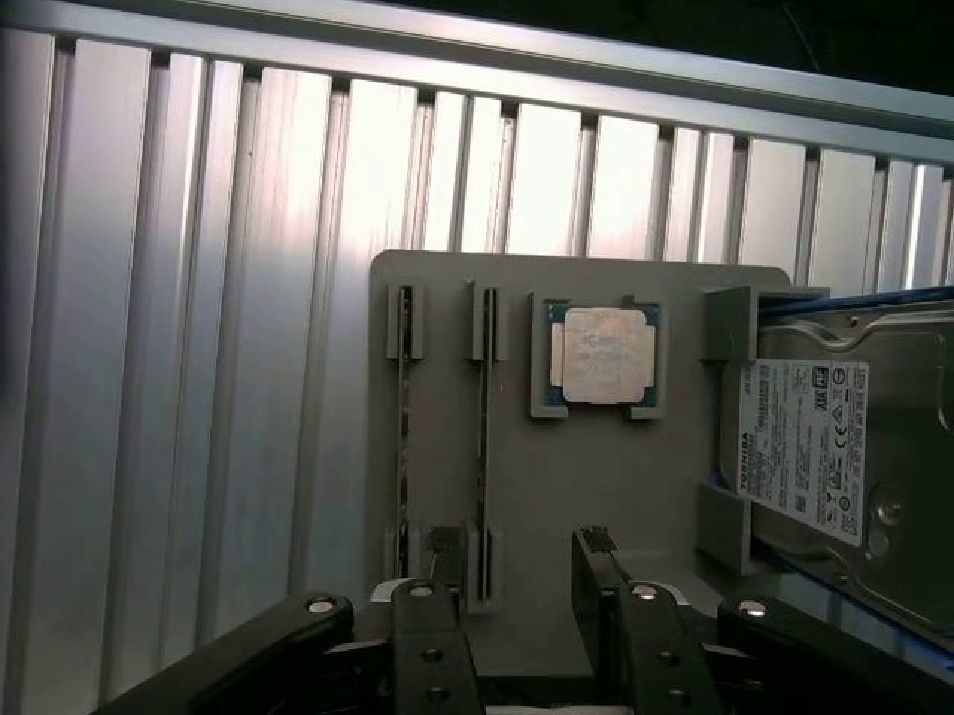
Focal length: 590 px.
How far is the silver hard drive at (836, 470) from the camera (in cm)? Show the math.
Actual size ≈ 10.2 cm
Opposite edges: (836, 300), (836, 584)
Apparent size = 584 − 300 = 284 px
Distance from the camera = focal length × actual size ÷ apparent size = 590 × 10.2 ÷ 284 = 21.2 cm
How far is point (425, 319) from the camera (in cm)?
27.1
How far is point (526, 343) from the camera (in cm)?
27.4
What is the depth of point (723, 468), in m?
0.276
